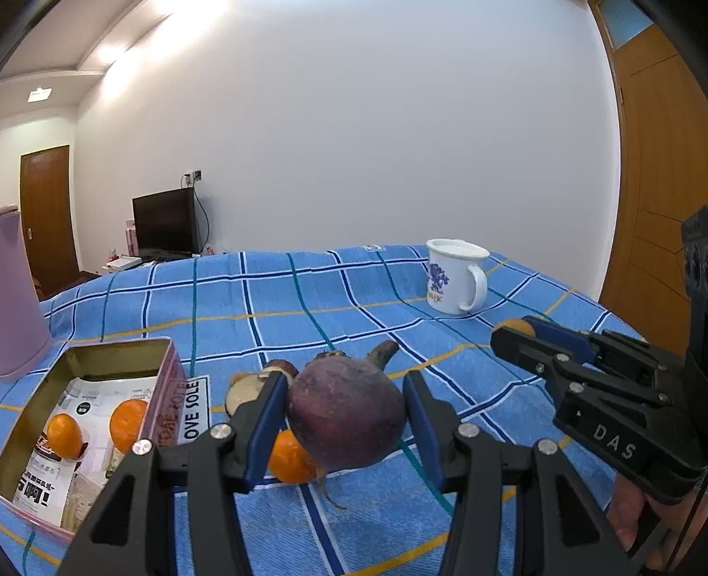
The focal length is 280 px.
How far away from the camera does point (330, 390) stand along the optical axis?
0.310 feet

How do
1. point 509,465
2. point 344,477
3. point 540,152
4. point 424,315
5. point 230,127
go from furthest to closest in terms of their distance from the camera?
1. point 230,127
2. point 540,152
3. point 424,315
4. point 344,477
5. point 509,465

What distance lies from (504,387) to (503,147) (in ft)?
4.023

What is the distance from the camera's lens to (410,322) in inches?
14.28

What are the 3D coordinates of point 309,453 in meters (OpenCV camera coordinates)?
(-0.018, 0.067, 0.098)

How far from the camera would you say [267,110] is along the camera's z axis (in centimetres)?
129.6

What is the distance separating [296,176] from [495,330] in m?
1.444

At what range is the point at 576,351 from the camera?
0.128 meters

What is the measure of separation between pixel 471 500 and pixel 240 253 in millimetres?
448

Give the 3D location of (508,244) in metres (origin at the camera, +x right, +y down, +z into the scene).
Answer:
(0.738, -0.217, 1.177)

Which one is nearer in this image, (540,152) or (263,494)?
(263,494)

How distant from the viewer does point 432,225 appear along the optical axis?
1.272 meters

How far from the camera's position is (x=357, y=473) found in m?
0.157

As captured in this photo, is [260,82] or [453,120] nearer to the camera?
[453,120]

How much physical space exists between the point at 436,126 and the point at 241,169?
1105 mm

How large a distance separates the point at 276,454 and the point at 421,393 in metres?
0.105

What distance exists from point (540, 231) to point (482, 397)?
1228mm

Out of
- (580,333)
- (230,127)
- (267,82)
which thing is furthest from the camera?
(230,127)

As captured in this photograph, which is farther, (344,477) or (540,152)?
(540,152)

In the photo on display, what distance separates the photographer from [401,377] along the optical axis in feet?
0.850

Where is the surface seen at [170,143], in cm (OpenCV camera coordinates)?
(-134.1, -110.3, 153.4)

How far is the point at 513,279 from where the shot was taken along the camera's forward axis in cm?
44.4

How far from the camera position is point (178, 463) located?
2.30 inches
